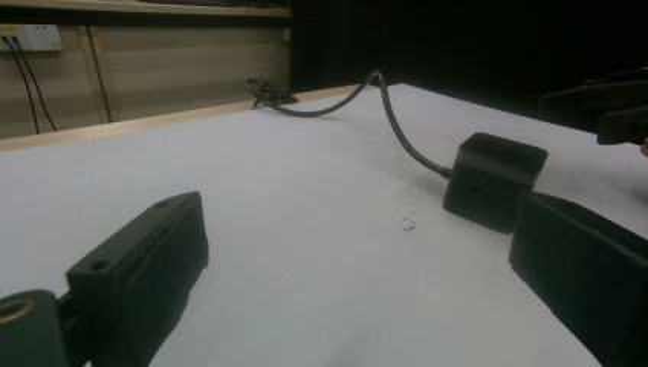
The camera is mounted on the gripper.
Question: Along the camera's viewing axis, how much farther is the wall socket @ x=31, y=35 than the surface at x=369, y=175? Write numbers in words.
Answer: Seventy-one centimetres

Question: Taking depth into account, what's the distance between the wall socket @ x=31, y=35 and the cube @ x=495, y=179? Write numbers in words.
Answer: One hundred thirty-nine centimetres

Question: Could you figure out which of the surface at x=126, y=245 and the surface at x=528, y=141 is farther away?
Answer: The surface at x=528, y=141

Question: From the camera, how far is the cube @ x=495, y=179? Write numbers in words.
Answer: Twenty-five centimetres

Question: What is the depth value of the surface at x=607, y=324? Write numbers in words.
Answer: Six centimetres

